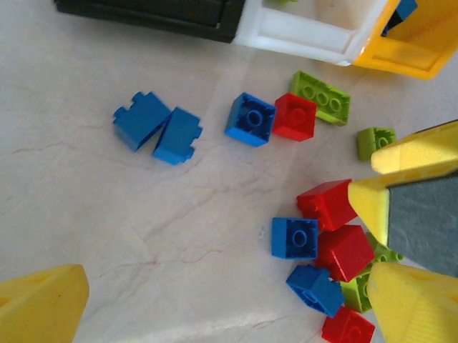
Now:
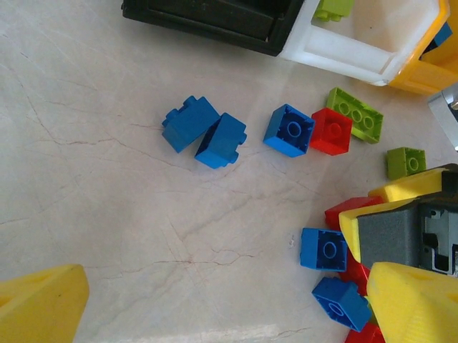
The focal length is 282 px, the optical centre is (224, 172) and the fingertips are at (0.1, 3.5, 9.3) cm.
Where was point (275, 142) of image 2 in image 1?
[235, 133]
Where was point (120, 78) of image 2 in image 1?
[64, 79]
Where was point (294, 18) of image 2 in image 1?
[243, 1]
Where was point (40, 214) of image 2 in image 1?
out of view
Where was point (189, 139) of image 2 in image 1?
[141, 137]
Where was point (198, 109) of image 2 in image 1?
[146, 105]
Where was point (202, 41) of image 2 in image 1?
[152, 32]
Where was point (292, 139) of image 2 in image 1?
[253, 129]
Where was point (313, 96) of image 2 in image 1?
[275, 81]
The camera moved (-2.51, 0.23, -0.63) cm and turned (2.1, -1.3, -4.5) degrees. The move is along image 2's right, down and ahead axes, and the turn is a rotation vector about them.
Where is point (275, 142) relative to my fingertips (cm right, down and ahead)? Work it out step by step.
Same point in image 1: (235, 133)
Lens distortion: small
With the camera's turn undone = (235, 133) rotated by (-2.1, 1.3, 4.5) degrees = (244, 145)
Shift in x = 244 − 275 = -31 px
Pixels from centre = 244 − 224 = 20 px
Depth = (focal length × move right − pixels from centre × move ahead) ÷ shift = (282 × (-2.51) − 20 × (-0.63)) ÷ (-31) = (-707.82 − (-12.6)) ÷ (-31) = -695.22 ÷ (-31) = 22.4 cm
Right of the camera = (x − centre x) × depth ÷ focal length = (275 − 224) × 22.4 ÷ 282 = 4.1 cm
Down from the camera = (y − centre y) × depth ÷ focal length = (142 − 172) × 22.4 ÷ 282 = -2.4 cm
Offset = (right, down, depth) − fingertips = (4.1, -2.4, 22.4) − (0.1, 3.5, 9.3) = (4.0, -5.9, 13.1) cm
Between the fingers? no
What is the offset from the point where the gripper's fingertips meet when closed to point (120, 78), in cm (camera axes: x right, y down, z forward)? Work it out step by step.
Same point in image 1: (64, 79)
Lens distortion: small
With the camera's turn undone = (64, 79) rotated by (-2.1, 1.3, 4.5) degrees = (81, 80)
Shift in x = 81 − 120 = -39 px
Pixels from centre = 81 − 224 = -143 px
Depth = (focal length × move right − pixels from centre × move ahead) ÷ shift = (282 × (-2.51) − (-143) × (-0.63)) ÷ (-39) = (-707.82 − 90.09) ÷ (-39) = -797.91 ÷ (-39) = 20.5 cm
Right of the camera = (x − centre x) × depth ÷ focal length = (120 − 224) × 20.5 ÷ 282 = -7.6 cm
Down from the camera = (y − centre y) × depth ÷ focal length = (78 − 172) × 20.5 ÷ 282 = -6.8 cm
Offset = (right, down, depth) − fingertips = (-7.6, -6.8, 20.5) − (0.1, 3.5, 9.3) = (-7.7, -10.3, 11.2) cm
Between the fingers? no
